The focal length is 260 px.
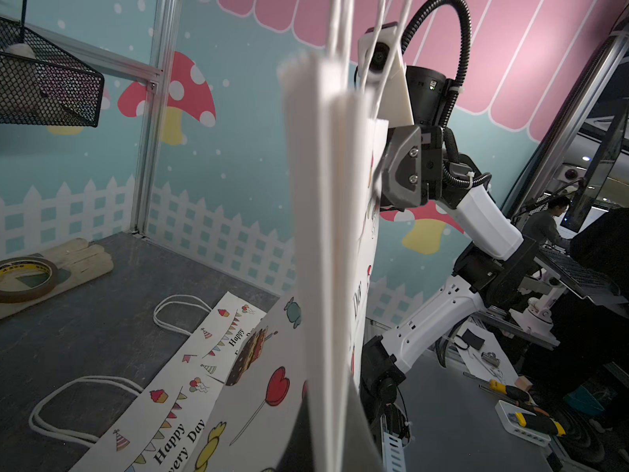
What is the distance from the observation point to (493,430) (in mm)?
617

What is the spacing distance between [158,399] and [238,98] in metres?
0.660

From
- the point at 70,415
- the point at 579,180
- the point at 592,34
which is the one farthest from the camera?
the point at 592,34

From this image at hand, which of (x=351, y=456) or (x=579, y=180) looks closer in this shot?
(x=351, y=456)

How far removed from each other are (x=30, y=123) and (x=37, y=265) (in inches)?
12.95

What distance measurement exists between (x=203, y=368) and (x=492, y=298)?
53.6 centimetres

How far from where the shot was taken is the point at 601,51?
53.4 cm

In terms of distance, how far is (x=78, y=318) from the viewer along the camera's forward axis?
1.724 ft

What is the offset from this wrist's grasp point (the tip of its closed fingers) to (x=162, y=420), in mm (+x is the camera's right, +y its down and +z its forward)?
(-234, 214, 323)

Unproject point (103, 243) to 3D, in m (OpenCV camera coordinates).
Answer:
(-0.565, 0.017, 0.740)

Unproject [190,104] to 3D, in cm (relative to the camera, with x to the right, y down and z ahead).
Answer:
(-34.4, -34.6, 74.8)

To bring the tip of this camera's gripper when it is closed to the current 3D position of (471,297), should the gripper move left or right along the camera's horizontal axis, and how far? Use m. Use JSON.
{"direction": "right", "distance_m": 0.279}

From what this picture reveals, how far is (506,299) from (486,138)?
392mm

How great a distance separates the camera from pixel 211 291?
0.714 m

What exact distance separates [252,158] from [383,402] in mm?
643

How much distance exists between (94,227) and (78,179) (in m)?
0.146

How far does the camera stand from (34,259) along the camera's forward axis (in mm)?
571

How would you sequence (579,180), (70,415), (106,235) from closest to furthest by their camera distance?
1. (70,415)
2. (579,180)
3. (106,235)

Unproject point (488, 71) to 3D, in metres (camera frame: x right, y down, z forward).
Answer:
(0.412, -0.364, 0.593)

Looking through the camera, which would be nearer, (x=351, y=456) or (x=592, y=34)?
(x=351, y=456)

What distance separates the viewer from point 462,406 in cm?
65.2

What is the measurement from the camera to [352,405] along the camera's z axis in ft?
0.239

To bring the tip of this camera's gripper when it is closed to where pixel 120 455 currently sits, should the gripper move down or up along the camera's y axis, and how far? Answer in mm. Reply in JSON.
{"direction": "down", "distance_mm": 224}

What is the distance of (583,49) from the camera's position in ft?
1.801

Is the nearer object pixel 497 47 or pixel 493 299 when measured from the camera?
pixel 493 299

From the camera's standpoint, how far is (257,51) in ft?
2.215

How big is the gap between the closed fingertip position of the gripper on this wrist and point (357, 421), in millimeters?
30
